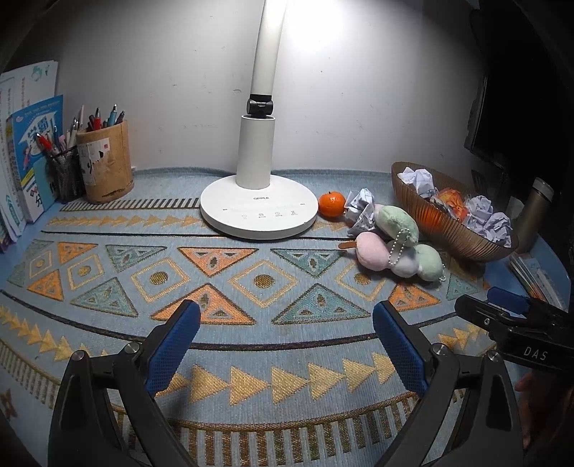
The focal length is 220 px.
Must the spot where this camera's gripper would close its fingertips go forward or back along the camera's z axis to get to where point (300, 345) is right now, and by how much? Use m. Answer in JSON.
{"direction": "forward", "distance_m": 0.021}

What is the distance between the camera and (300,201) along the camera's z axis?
290 millimetres

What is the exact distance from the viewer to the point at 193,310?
10.2 centimetres

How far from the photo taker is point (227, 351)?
0.457ft

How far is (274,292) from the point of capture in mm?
188

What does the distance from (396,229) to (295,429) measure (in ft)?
0.622

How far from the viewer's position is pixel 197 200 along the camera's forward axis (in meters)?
0.293

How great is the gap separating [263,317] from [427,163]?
45.1cm

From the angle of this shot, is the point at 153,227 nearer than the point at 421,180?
Yes

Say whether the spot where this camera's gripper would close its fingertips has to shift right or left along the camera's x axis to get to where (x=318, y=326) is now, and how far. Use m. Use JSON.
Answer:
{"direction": "right", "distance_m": 0.027}

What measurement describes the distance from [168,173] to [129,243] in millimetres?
185

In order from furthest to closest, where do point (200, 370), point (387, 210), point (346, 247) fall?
point (346, 247) → point (387, 210) → point (200, 370)

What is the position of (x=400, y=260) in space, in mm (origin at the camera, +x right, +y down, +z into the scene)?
(119, 21, 203)

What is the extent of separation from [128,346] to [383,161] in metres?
0.448

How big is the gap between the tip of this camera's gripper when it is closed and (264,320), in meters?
0.047

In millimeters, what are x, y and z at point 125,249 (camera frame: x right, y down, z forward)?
(-178, 11, 199)

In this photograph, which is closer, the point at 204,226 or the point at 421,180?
the point at 204,226

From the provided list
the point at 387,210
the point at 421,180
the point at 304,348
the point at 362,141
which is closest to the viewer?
the point at 304,348

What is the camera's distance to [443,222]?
0.214 meters

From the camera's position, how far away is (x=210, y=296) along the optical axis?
0.574 feet

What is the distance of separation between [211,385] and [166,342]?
71mm

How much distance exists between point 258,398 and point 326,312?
0.091 metres

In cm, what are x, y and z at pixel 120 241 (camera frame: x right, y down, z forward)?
(-19.3, 0.2, 20.7)

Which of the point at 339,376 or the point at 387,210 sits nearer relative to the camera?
the point at 339,376

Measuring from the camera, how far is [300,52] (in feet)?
0.817

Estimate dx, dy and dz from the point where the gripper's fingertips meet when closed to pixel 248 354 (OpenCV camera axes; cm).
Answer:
(-2.5, 4.6, 0.9)

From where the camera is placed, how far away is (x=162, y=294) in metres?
0.166
